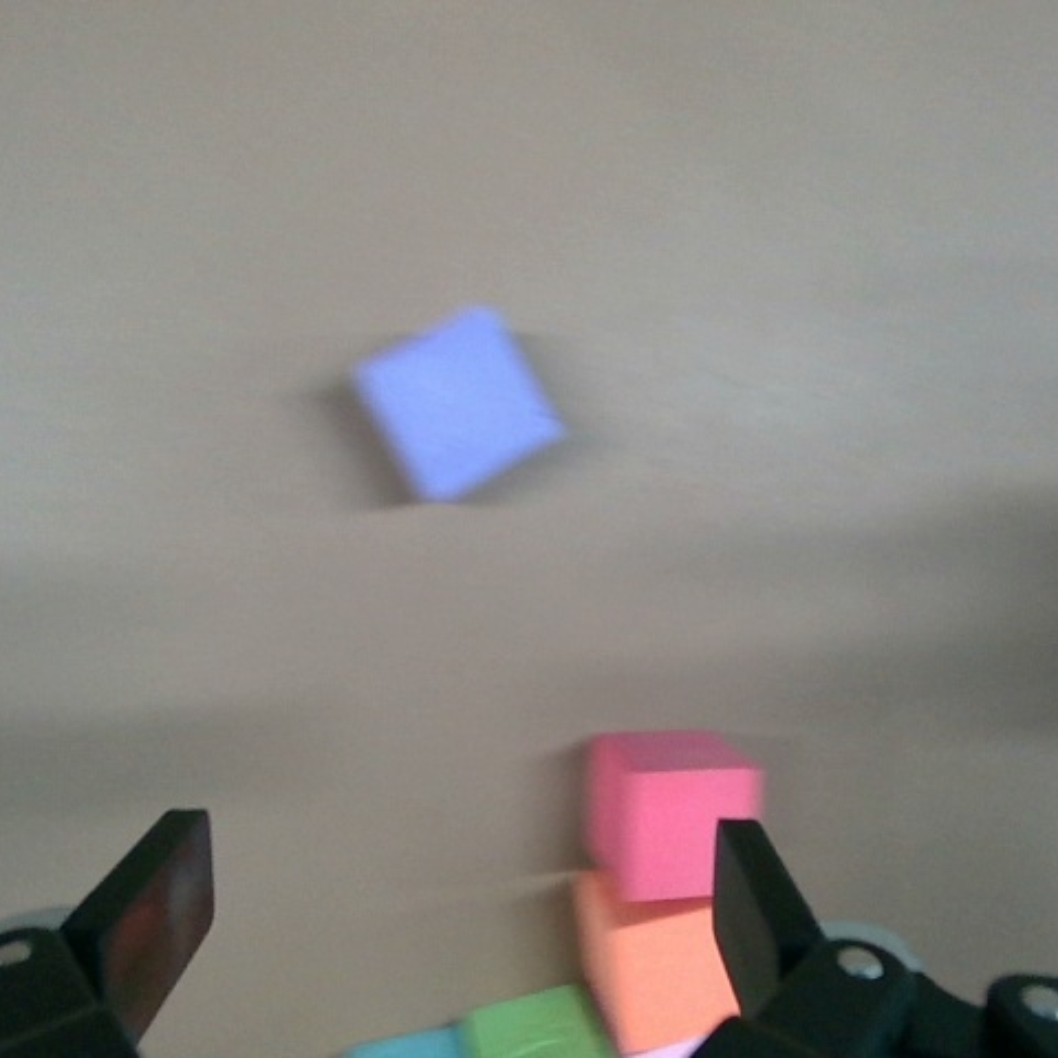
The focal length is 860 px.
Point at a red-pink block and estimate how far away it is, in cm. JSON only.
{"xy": [660, 787], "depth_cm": 38.3}
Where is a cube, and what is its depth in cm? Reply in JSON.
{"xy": [455, 402], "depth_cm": 35.5}
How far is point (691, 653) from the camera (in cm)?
44.4
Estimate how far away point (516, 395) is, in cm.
35.9
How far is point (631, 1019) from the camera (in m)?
0.39
